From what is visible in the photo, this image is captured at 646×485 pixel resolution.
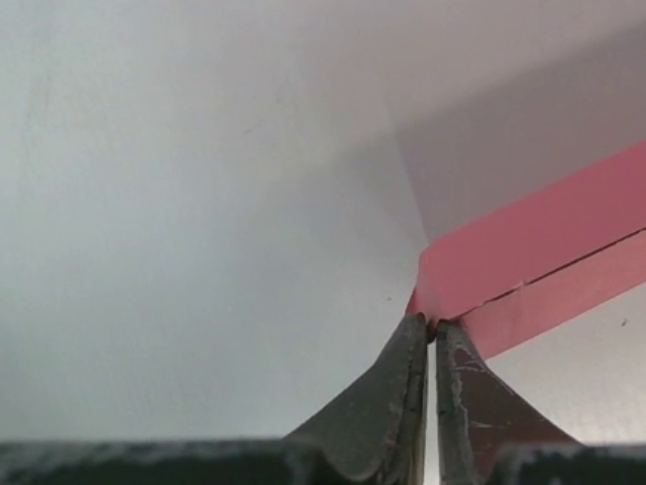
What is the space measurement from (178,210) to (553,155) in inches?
5.51

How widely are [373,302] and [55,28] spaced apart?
159mm

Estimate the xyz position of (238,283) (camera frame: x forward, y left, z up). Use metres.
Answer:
(0.244, 0.030, -0.015)

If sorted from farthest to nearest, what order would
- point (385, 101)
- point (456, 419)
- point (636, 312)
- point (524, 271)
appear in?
point (385, 101) > point (636, 312) > point (524, 271) > point (456, 419)

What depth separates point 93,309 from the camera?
0.26 metres

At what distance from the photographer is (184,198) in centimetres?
24.9

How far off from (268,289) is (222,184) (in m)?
0.04

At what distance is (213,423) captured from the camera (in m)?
0.24

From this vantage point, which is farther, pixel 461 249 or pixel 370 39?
pixel 370 39

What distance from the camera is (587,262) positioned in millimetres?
136

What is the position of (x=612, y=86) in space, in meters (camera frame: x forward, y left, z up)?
(0.215, -0.104, 0.056)

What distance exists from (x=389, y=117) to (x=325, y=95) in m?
0.03

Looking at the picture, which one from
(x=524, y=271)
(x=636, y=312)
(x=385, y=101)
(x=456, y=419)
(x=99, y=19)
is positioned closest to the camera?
(x=456, y=419)

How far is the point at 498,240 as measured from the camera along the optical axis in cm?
14.2

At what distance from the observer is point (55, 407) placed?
0.849ft

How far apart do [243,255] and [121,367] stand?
0.06 m

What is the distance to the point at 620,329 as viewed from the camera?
0.21 m

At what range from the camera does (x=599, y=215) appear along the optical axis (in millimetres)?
135

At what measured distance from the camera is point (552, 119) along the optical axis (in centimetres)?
21.9

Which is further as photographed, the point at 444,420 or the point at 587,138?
the point at 587,138

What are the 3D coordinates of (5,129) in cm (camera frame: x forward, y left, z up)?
(26.6, 11.8, 4.3)

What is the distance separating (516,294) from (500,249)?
0.01 metres
